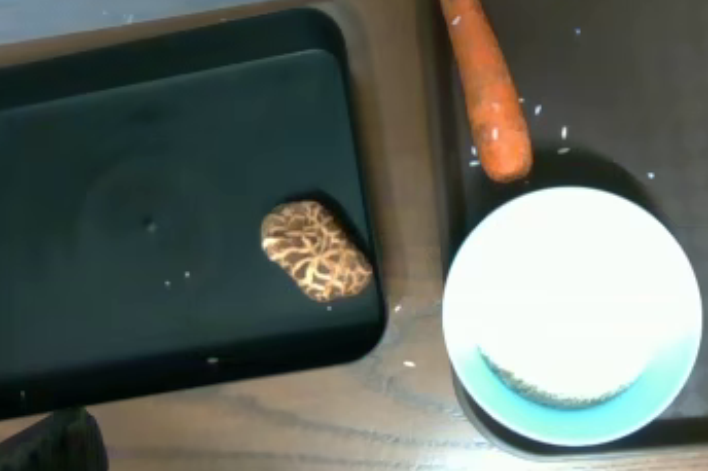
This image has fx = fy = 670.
Compare the true physical dimensions of the black tray @ x=79, y=175 and the rice-filled white bowl @ x=573, y=313. Which is smaller? Return JSON.
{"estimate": "rice-filled white bowl"}
To bring the black tray @ x=79, y=175 to the carrot, should the robot move it toward the left or the right side of the image? Return JSON.
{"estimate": "right"}
To put the rice-filled white bowl @ x=573, y=313 where the black tray @ x=79, y=175 is, should it go right or left in the photo? Return JSON.
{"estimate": "left"}
To drag the rice-filled white bowl @ x=573, y=313 across to the carrot, does it go up or down in the image? Return JSON.
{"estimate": "up"}
Ignoring horizontal offset, is the black tray @ x=79, y=175 down or up from the rice-filled white bowl @ x=573, y=313 in the frame? Return JSON.
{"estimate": "up"}
